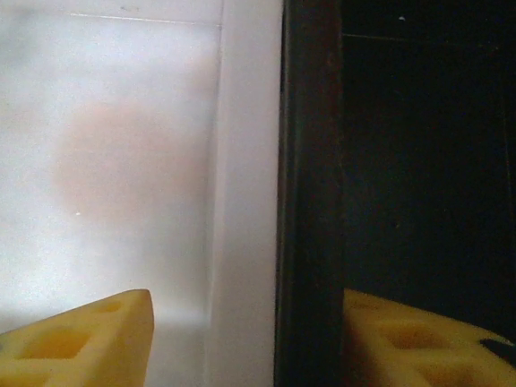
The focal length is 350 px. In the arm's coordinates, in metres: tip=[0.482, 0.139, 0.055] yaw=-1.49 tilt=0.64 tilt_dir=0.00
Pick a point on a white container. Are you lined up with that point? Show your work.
White container: at (110, 84)
Where the gripper would land if lowered straight down: (236, 305)
Offset right in the picture ≈ -0.046 m
Offset up in the picture ≈ 0.078 m
Picture right, in the arm's axes = (cos(yaw), sin(yaw)) = (cos(-1.49), sin(-1.49)) = (0.081, -0.997)
Picture up, in the arm's axes = (-sin(yaw), cos(yaw)) = (0.997, 0.081)
Move = offset right × picture right + offset up × picture up = -0.046 × (0.081, -0.997) + 0.078 × (0.997, 0.081) = (0.074, 0.052) m
New position = tip + move = (0.482, 0.139) + (0.074, 0.052) = (0.556, 0.191) m
Length of the move = √(0.074² + 0.052²) = 0.090 m
Lined up (within 0.02 m)? 0.090 ≥ 0.02, so no
